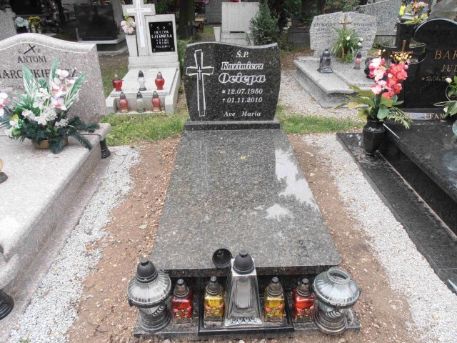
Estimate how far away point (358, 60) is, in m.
5.829
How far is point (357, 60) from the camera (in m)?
5.829
